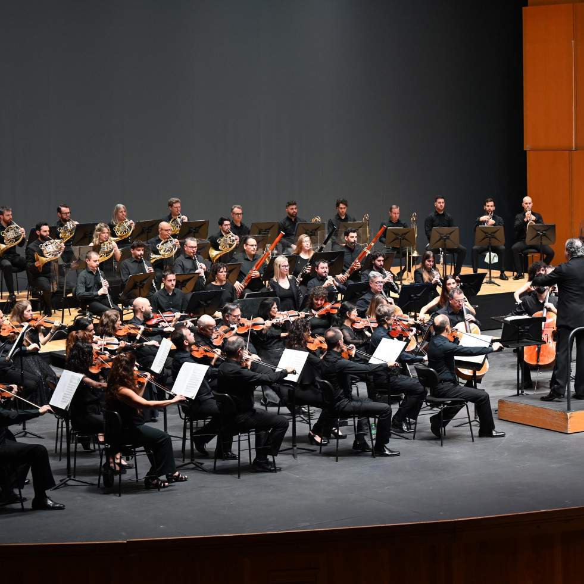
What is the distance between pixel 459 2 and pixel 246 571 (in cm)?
2653

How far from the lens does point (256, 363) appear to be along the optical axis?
51.9 feet

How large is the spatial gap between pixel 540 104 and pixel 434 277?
34.8ft

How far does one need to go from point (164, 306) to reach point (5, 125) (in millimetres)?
6586

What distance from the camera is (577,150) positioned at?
29406 millimetres

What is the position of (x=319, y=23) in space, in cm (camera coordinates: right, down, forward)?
(46, -449, 2906)

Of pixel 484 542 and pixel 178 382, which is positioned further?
pixel 178 382

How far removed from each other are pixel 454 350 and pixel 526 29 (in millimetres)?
16465

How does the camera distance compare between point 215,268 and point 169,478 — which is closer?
point 169,478

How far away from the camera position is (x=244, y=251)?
2119 centimetres

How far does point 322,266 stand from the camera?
1970 cm

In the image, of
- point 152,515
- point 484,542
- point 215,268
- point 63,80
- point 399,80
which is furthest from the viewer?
point 399,80

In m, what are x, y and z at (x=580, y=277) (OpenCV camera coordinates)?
(2.47, -0.12, 14.87)

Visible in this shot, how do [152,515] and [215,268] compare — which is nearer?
[152,515]

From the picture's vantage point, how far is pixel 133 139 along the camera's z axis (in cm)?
2597

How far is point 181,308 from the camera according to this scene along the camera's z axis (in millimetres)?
18578

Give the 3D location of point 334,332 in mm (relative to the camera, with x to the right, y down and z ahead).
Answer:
(346, 327, 14023)

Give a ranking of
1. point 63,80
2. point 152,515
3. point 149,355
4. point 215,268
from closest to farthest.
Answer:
point 152,515, point 149,355, point 215,268, point 63,80

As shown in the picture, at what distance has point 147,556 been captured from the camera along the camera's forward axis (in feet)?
19.2

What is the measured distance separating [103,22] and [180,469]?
13151mm

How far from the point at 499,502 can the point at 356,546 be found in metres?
5.73

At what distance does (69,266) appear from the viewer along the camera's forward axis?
800 inches

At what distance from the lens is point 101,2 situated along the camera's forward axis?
25094 mm
